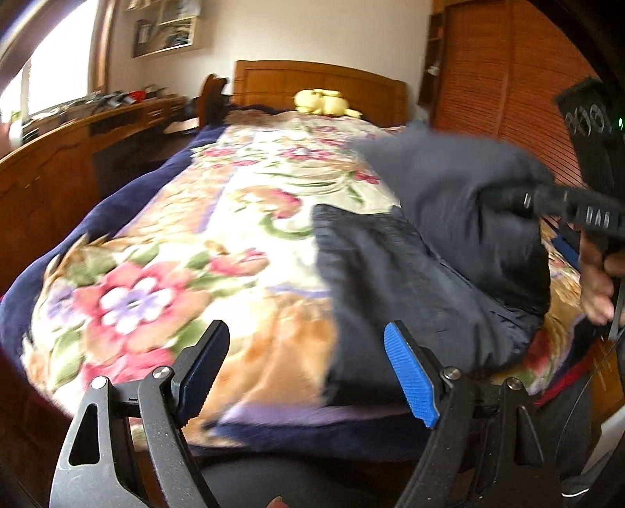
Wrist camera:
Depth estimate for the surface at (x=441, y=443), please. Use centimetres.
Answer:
approx. 4.2cm
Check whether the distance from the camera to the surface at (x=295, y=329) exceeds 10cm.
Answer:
yes
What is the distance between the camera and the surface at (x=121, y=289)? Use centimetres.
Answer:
approx. 23.7cm
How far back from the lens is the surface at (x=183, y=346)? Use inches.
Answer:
approx. 7.2in
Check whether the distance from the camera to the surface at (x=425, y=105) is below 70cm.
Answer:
no
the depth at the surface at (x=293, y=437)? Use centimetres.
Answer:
approx. 14.1cm
